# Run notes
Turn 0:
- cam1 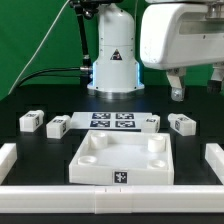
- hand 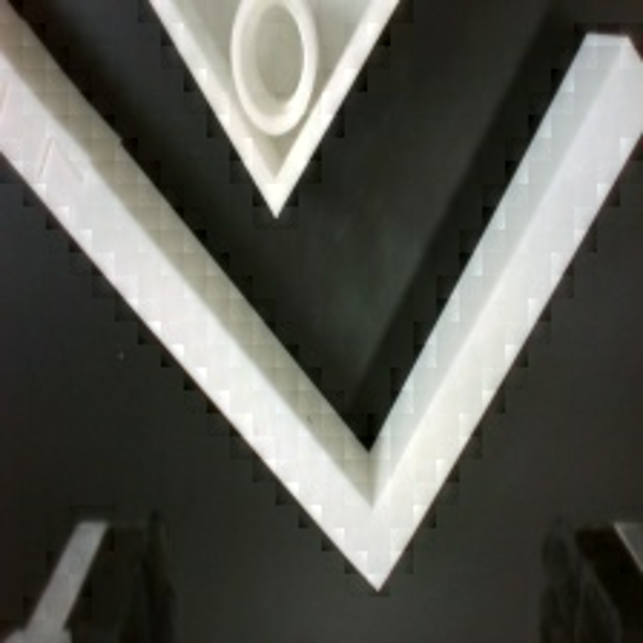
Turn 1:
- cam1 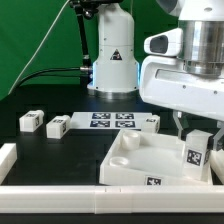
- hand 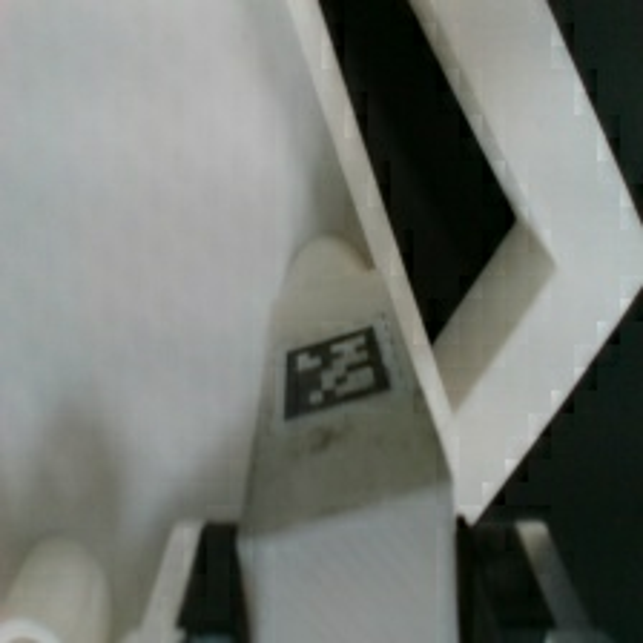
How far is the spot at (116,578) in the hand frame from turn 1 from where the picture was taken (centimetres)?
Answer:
Around 15.2 cm.
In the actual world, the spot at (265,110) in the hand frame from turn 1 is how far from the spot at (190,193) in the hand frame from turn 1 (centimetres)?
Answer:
2.8 cm or so.
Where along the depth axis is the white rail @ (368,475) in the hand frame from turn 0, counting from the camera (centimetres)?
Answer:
22.5 cm or so.
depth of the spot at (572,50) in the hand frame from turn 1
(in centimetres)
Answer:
13.7 cm.
